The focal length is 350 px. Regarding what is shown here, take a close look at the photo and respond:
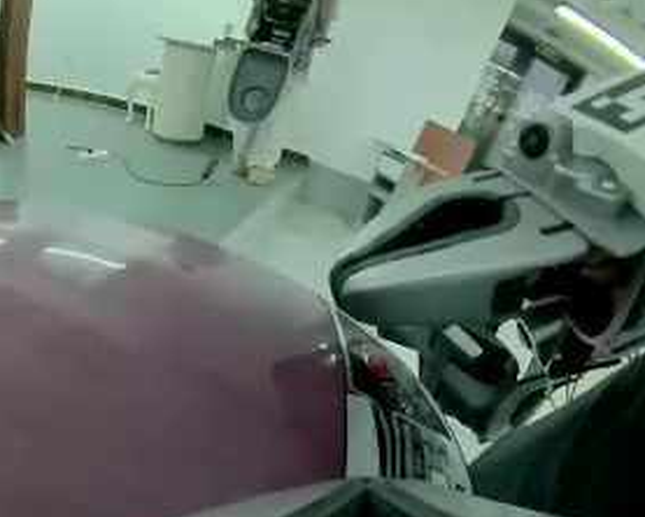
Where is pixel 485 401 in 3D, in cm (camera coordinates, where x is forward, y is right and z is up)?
(89.3, 47.3, -41.0)

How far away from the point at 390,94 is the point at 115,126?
2185mm

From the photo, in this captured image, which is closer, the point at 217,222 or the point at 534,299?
the point at 534,299

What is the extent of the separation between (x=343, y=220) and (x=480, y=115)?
11.290 ft

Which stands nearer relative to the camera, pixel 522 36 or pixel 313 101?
pixel 313 101

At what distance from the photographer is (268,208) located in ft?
7.256

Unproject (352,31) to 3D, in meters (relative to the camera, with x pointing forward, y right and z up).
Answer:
(2.531, 0.202, 1.767)

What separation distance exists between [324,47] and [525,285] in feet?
9.829

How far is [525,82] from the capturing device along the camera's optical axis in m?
4.536

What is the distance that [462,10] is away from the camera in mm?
2322

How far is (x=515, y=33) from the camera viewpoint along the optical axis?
156.09 inches

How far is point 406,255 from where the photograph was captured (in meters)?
0.147

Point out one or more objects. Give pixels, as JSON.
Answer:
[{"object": "purple lid", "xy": [26, 420]}]

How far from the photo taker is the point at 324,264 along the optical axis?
2.289m

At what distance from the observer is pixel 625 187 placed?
0.120 metres

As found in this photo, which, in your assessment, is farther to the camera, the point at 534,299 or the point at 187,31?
the point at 187,31

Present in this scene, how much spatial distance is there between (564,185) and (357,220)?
286.2 centimetres

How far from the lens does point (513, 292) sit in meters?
0.135
